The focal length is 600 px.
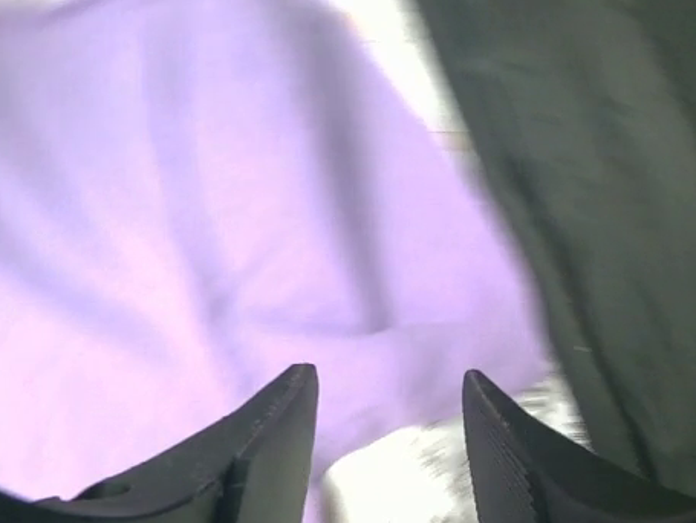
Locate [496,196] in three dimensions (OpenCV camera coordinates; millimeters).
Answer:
(57, -25, 229)

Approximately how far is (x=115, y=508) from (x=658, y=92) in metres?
0.228

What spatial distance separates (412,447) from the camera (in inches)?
8.85

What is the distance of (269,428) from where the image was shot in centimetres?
10.0

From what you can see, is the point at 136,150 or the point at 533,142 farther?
the point at 136,150

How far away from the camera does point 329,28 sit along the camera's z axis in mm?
252

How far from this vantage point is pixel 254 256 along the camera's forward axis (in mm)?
249

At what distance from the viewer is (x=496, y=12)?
0.778 ft

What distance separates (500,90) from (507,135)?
1.8cm

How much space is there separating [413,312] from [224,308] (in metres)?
0.078

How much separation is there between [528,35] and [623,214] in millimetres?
78

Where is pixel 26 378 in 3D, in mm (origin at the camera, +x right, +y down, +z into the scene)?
(-140, 51, 267)

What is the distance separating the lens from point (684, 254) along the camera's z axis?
0.688 ft

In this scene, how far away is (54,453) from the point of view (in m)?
0.260

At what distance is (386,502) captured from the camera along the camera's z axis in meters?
0.225

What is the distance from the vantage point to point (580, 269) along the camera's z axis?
0.218 meters

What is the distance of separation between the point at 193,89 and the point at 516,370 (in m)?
0.176

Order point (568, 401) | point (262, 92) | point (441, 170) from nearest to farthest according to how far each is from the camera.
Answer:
1. point (568, 401)
2. point (441, 170)
3. point (262, 92)

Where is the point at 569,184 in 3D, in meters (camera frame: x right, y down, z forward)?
(0.083, -0.029, 0.223)

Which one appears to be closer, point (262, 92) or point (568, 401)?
point (568, 401)

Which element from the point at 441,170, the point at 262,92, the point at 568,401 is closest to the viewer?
the point at 568,401

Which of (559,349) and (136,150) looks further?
(136,150)

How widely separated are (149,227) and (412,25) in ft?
0.447
